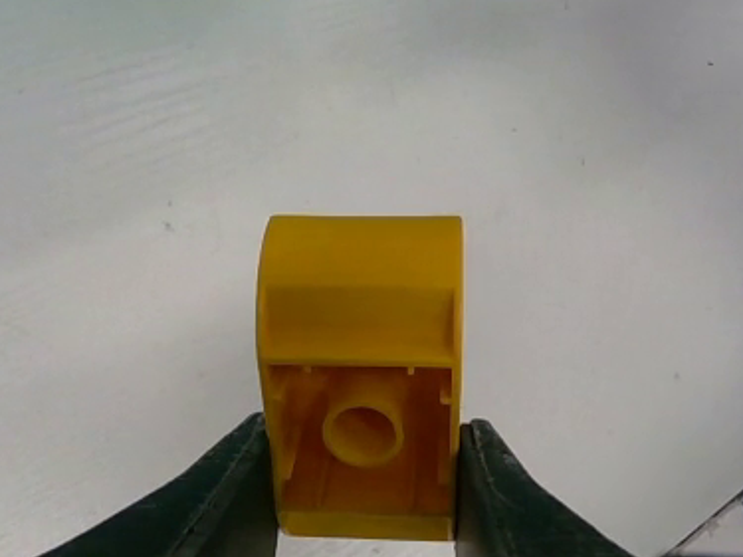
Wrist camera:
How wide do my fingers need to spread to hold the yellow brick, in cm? 3.1
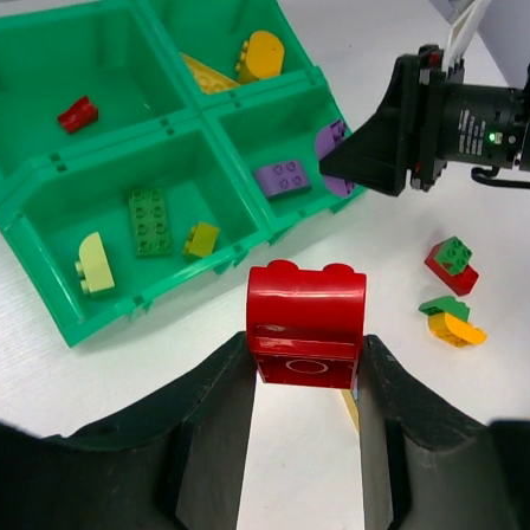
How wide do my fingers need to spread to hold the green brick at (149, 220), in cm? 3.1
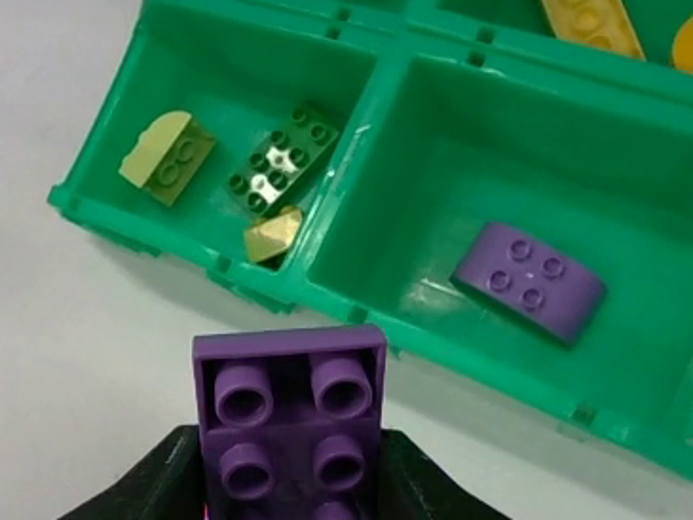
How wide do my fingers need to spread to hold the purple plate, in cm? 3.0
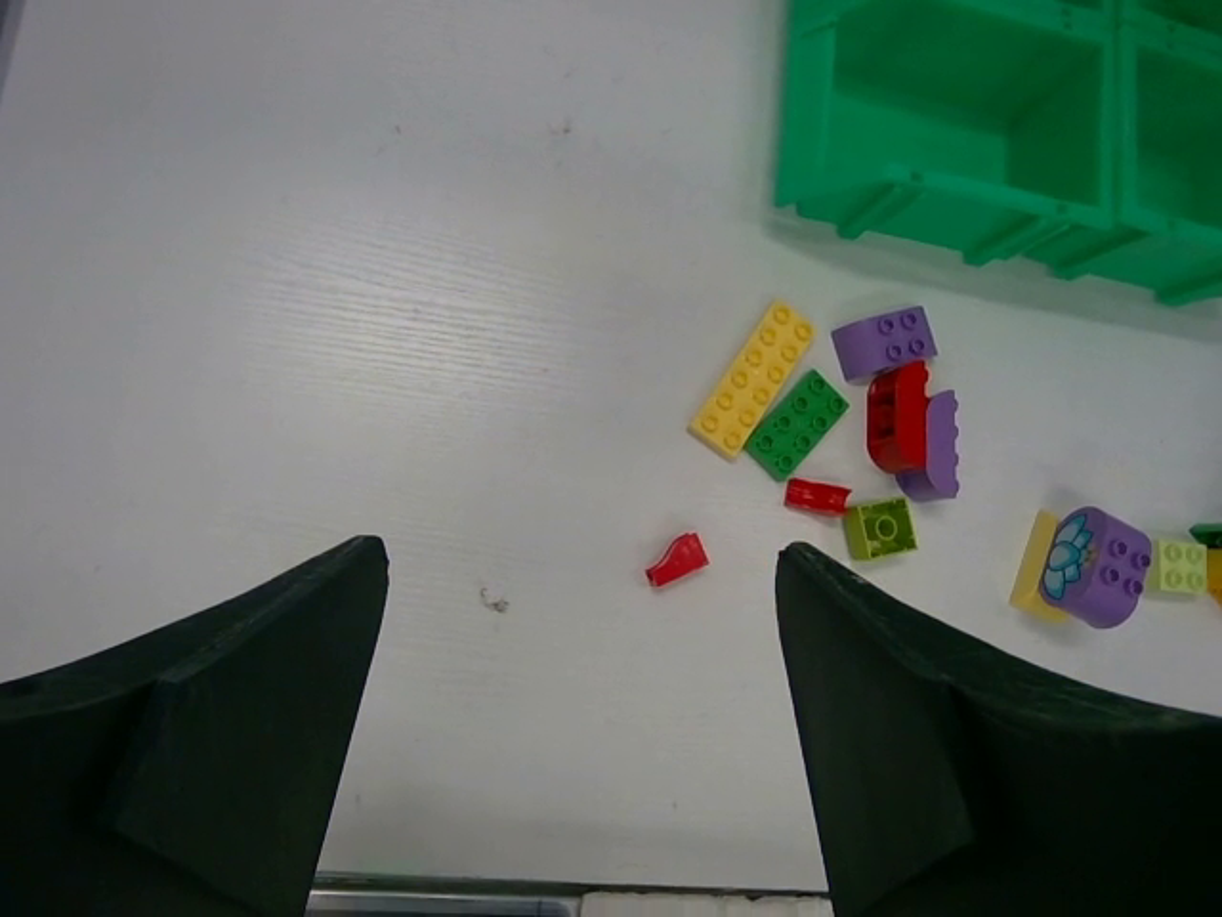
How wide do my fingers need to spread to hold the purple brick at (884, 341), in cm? 3.1
